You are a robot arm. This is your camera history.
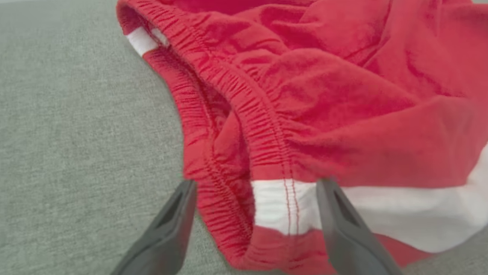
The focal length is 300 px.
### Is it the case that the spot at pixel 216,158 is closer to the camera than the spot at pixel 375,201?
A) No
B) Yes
A

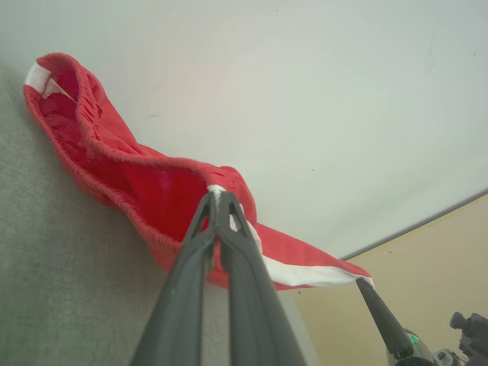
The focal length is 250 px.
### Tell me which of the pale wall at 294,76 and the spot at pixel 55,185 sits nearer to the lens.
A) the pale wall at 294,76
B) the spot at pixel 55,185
B

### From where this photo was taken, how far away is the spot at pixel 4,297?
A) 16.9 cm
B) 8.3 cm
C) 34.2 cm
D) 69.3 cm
B

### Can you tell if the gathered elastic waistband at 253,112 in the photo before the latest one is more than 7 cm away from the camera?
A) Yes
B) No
A

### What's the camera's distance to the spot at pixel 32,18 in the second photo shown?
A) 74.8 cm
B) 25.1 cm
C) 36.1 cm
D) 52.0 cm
B

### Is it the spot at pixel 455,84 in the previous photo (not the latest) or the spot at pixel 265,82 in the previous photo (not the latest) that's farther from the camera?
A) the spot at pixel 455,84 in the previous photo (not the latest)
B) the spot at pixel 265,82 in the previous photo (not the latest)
A

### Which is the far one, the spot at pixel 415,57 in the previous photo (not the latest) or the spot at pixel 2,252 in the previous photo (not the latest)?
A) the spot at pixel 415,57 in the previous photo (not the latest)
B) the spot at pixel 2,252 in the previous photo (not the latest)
A

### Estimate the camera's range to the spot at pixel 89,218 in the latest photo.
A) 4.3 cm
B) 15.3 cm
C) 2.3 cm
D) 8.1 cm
B

